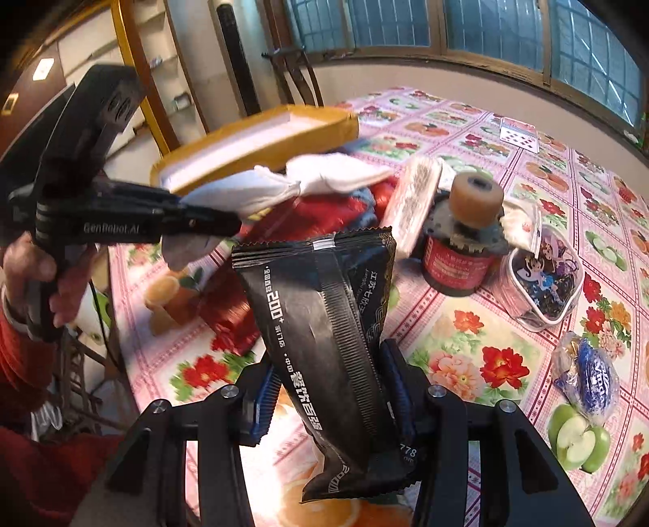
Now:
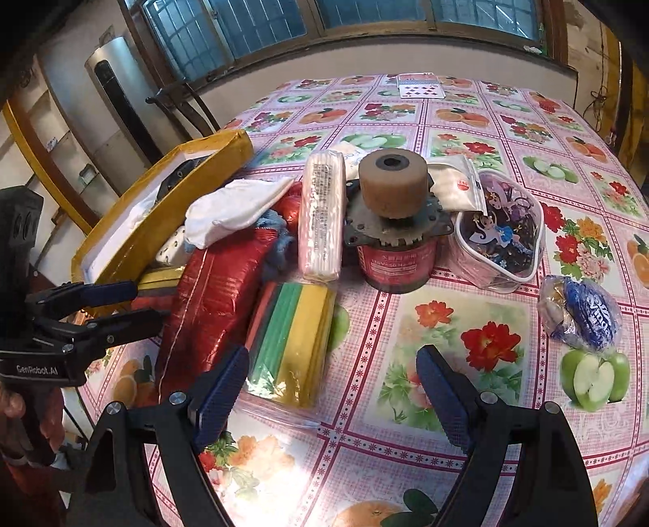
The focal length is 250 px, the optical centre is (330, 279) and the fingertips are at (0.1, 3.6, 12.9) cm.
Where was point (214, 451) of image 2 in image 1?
[231, 365]
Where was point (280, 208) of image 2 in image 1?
[373, 190]
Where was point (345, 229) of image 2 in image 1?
[426, 222]
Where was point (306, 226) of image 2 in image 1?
[397, 207]
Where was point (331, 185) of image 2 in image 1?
[426, 185]
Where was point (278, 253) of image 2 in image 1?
[361, 223]
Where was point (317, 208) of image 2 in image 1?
[411, 198]
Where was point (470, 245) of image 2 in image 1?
[516, 276]
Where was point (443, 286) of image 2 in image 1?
[482, 304]
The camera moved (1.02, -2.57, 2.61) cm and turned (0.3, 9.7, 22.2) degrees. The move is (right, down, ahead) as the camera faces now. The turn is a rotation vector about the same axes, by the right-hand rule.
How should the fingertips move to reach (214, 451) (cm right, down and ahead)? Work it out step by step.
Same point in image 1: (231, 365)
Lens distortion: too large to triangulate
Depth ≈ 12.8 cm
Right of the camera ≈ -8.0 cm
Down from the camera ≈ 11.9 cm
From the fingertips = (right, down, depth) - fingertips = (-8.0, 11.9, 12.8) - (0.1, 3.6, 12.9) = (-8.1, 8.3, -0.1) cm
Between the fingers? no
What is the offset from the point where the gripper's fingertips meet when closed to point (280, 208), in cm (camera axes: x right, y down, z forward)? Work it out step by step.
Same point in image 1: (373, 190)
Lens distortion: too large to triangulate
Depth ≈ 19.5 cm
Right of the camera ≈ -4.1 cm
Down from the camera ≈ -5.8 cm
From the fingertips = (right, down, depth) - fingertips = (-4.1, -5.8, 19.5) - (0.1, 3.6, 12.9) = (-4.2, -9.4, 6.6) cm
Between the fingers? no
